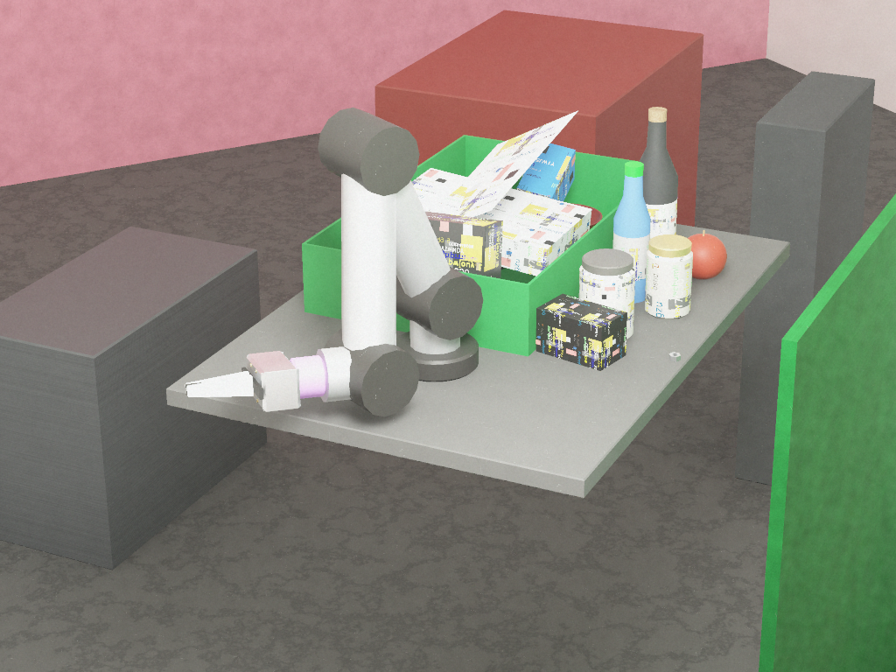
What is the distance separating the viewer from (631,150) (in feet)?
15.886

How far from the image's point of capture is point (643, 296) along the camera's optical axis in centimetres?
323.6

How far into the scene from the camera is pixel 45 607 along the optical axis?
408.1 cm

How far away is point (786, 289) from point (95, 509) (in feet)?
5.155

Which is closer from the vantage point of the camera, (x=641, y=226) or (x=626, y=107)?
(x=641, y=226)

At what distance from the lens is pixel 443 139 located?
4.779 m

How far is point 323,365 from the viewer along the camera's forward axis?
2793 millimetres

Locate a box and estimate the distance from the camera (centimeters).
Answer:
(581, 332), 299.4 centimeters

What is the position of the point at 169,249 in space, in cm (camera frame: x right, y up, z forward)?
(-64.2, 19.9, 452.6)

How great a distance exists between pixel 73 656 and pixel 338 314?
114.8cm

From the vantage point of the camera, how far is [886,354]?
2.984 meters

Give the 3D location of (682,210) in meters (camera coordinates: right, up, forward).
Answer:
(0.635, 0.339, 5.308)

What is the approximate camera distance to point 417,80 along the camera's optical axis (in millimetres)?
4839

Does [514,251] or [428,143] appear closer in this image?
[514,251]

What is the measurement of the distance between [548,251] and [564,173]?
11.28 inches

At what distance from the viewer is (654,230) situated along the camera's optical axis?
3.242 m

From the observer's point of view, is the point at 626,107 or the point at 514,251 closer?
the point at 514,251

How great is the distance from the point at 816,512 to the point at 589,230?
691 mm
